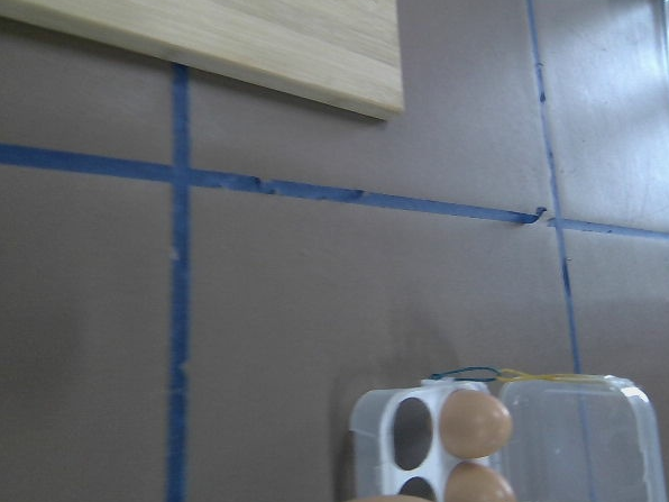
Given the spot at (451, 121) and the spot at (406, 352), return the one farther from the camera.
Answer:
The spot at (451, 121)
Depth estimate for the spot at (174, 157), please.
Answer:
29.0 cm
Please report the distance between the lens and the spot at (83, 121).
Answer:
26.4 cm
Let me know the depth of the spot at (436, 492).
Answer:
32.6 cm
